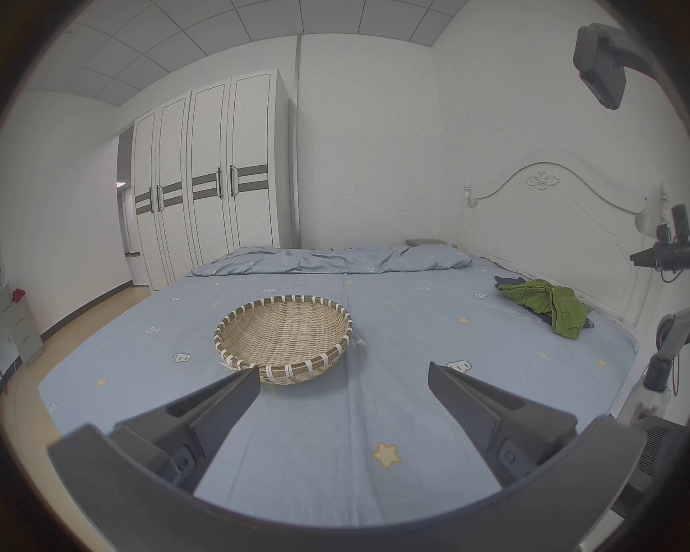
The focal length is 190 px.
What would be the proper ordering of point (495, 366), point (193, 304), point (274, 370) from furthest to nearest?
point (193, 304)
point (495, 366)
point (274, 370)

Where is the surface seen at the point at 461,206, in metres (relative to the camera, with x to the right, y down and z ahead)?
(1.065, -0.637, 1.471)

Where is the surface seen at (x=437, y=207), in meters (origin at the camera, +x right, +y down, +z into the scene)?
(1.027, -0.767, 1.867)

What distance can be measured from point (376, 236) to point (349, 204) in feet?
1.39

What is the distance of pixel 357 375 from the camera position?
31.9 cm

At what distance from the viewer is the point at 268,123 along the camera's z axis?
108.1 cm

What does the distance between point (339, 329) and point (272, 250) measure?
37.29 inches

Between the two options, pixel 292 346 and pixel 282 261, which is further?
pixel 282 261

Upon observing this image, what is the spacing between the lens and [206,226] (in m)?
1.28

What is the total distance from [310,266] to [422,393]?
0.76 m

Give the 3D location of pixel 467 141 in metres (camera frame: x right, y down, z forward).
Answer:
(1.046, -1.159, 1.203)

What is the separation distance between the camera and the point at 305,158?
162.9 centimetres

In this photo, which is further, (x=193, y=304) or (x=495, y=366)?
(x=193, y=304)

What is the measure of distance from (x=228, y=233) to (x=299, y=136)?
1.16 meters

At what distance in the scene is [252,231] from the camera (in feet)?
4.40

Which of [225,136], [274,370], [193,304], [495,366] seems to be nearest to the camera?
[274,370]

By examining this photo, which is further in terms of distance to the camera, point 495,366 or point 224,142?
point 224,142

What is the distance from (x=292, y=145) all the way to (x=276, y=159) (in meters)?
0.51

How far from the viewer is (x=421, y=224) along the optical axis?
6.268ft

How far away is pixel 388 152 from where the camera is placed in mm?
1654

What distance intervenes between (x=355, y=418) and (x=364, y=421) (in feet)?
0.05

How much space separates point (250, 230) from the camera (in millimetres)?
1333

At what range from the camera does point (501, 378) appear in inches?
10.63
